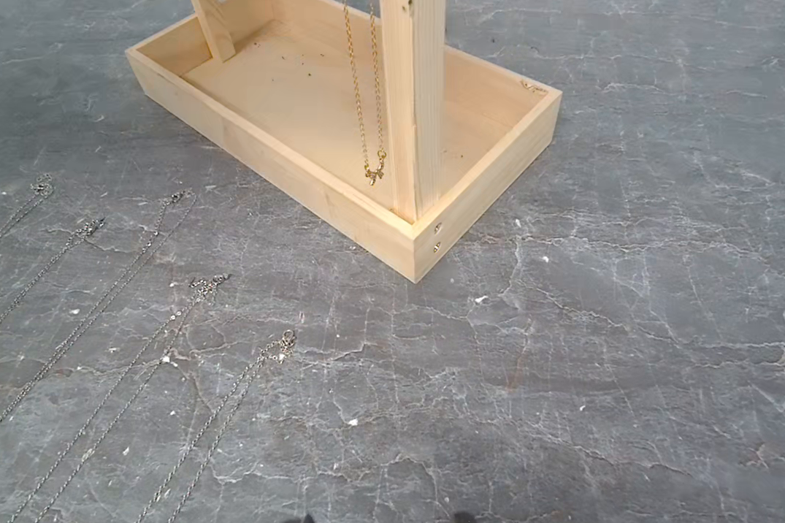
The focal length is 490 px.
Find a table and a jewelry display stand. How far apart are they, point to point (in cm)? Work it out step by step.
Table: at (750, 386), depth ≈ 23.7 cm
Jewelry display stand: at (332, 190), depth ≈ 29.6 cm
Offset in the image plane ≈ 23.0 cm
Depth offset = 29.6 - 23.7 = 5.9 cm
Total distance = √(offset in the image plane² + depth offset²) = √(23.0² + 5.9²) = 23.7 cm
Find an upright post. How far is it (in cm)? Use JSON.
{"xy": [420, 45], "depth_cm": 20.8}
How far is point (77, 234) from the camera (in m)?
0.333
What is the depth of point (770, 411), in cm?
22.9
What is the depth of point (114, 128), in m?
0.401
